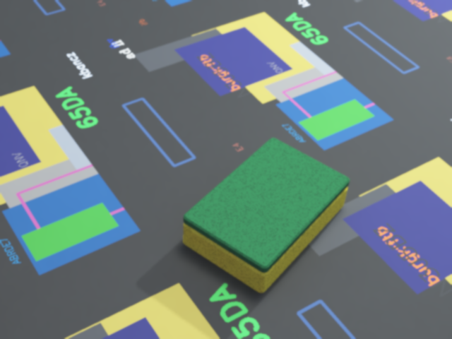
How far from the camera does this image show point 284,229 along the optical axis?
423 millimetres

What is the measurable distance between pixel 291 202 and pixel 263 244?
0.04 metres

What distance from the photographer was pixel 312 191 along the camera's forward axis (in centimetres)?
44.6

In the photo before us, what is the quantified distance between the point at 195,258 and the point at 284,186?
7.0cm

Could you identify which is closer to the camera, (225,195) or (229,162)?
(225,195)

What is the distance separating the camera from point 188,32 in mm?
608

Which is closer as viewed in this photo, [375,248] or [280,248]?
[280,248]

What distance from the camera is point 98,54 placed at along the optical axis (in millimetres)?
578

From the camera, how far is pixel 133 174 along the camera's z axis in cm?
48.5

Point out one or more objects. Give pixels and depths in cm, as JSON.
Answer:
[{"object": "sponge", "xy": [265, 213], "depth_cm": 43.1}]

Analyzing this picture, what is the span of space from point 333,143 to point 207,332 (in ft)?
0.59

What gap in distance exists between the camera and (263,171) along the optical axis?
1.499ft

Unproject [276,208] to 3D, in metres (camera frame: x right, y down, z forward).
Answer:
(0.030, 0.023, 0.435)

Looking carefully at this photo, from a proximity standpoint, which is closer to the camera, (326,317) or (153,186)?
(326,317)

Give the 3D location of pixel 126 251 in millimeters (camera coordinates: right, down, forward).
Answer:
(-60, 49, 438)

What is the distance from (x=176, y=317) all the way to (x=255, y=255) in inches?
2.21

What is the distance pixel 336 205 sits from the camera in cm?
45.8

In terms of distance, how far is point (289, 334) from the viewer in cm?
40.3
